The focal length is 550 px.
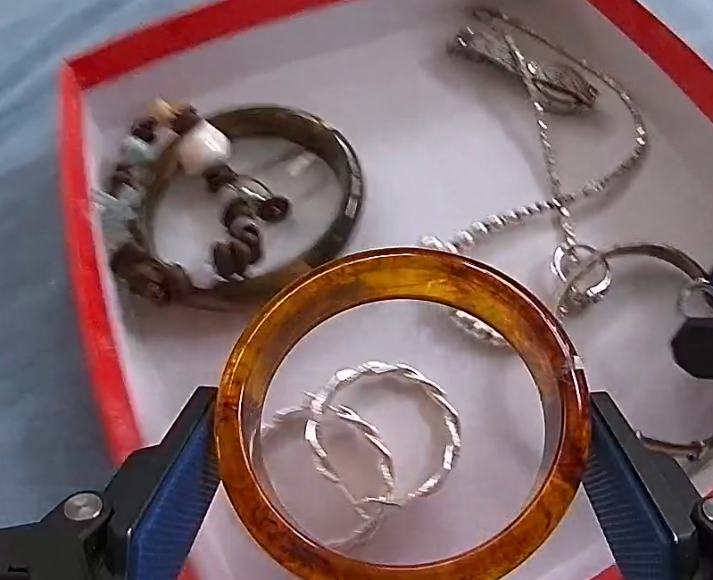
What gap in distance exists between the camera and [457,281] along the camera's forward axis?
11.7cm

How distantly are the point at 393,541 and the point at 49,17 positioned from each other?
29.5 cm

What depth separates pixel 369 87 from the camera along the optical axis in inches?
7.73

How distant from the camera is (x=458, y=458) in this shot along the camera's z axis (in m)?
0.134

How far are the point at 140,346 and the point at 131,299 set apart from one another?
0.054 ft

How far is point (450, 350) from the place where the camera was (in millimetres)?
148

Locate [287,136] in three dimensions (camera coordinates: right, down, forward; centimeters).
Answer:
(-2.4, -5.2, 18.2)

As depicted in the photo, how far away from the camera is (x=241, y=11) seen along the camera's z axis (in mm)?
176

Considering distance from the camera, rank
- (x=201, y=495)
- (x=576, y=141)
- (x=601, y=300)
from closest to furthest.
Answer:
1. (x=201, y=495)
2. (x=601, y=300)
3. (x=576, y=141)

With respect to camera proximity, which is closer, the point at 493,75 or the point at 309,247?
the point at 309,247

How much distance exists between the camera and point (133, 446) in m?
0.110

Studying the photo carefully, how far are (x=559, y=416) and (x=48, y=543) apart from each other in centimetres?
9.2

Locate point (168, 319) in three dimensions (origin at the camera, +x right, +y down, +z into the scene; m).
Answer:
(-0.054, 0.009, 0.153)

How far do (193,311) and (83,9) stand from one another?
20.2 cm

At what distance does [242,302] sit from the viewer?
0.151 metres

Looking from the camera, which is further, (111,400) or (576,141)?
(576,141)

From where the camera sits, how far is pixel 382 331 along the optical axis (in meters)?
0.151

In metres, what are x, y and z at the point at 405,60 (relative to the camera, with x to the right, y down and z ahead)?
(0.018, -0.090, 0.203)

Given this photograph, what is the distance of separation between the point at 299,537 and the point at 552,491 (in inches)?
1.79

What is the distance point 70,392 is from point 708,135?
223mm

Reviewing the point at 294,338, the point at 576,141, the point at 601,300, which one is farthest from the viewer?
the point at 576,141

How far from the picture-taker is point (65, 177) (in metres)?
0.138

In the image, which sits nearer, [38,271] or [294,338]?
[294,338]
